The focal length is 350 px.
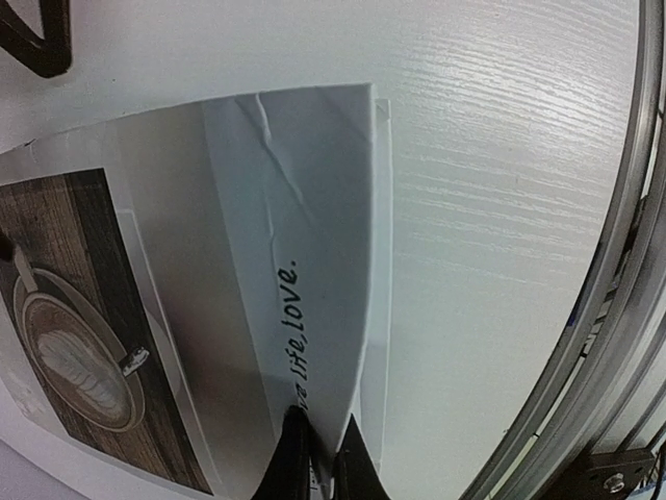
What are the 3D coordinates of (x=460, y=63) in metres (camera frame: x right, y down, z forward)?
(0.044, -0.058, 0.098)

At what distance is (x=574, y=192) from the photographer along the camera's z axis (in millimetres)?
105

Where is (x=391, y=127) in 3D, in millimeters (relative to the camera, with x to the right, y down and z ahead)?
(22, -38, 109)

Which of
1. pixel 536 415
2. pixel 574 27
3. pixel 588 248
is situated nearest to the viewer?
pixel 574 27

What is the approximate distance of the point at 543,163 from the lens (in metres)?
0.104

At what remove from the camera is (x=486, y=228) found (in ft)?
0.380

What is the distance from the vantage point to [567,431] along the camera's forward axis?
136 mm

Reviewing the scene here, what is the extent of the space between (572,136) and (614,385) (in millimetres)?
118

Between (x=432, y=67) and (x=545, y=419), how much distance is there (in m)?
0.169

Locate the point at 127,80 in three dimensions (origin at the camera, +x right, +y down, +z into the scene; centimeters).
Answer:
(-7.7, -6.5, 11.5)

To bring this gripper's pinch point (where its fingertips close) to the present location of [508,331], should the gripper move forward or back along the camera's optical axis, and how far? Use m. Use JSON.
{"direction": "forward", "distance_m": 0.036}

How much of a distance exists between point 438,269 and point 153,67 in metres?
0.131

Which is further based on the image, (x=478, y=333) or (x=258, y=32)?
(x=478, y=333)

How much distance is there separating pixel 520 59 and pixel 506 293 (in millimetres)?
85

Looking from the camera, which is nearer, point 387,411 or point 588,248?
point 588,248

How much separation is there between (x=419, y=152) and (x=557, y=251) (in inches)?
2.58

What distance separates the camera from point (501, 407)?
143 mm

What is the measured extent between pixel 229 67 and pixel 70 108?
0.082 m

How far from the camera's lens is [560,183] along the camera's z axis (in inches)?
4.15

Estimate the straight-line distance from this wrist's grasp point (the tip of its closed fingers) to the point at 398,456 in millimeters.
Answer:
101

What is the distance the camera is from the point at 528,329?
12.7 centimetres

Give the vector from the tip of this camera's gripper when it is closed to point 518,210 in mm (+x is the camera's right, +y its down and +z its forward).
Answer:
(69, -65, 19)

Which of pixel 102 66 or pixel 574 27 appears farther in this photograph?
pixel 102 66

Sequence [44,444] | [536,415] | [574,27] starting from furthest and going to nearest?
[44,444], [536,415], [574,27]

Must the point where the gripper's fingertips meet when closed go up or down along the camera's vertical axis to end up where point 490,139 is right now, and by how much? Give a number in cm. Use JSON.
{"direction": "up", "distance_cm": 8.8}

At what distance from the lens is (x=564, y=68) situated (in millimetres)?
91

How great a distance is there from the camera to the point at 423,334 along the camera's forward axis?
5.29 inches
